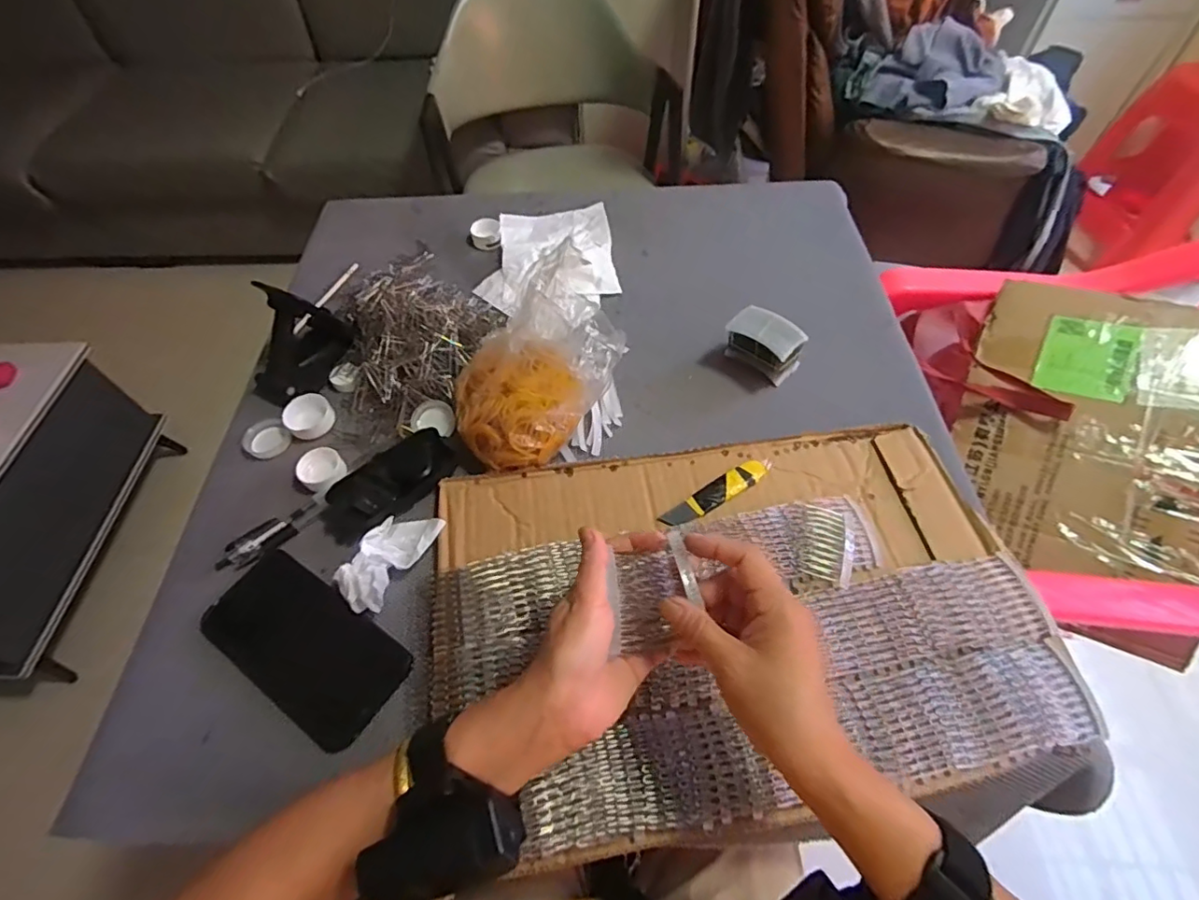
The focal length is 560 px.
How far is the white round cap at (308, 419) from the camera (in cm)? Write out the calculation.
Edge pixels: (281, 416), (335, 416)
Physical size ≈ 5.4 cm
Size in pixels = 335 - 281 = 54 px
Distance from the camera = focal length · physical size / size in pixels = 560 · 5.4 / 54 = 56.0 cm
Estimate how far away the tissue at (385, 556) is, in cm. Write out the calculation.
Edge pixels: (430, 518), (356, 614)
Physical size ≈ 9.7 cm
Size in pixels = √((430 - 356)² + (614 - 518)²) = 121 px
Distance from the camera = focal length · physical size / size in pixels = 560 · 9.7 / 121 = 44.9 cm
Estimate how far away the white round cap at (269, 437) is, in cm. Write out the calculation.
Edge pixels: (241, 440), (292, 440)
Physical size ≈ 5.0 cm
Size in pixels = 292 - 241 = 51 px
Distance from the camera = focal length · physical size / size in pixels = 560 · 5.0 / 51 = 54.9 cm
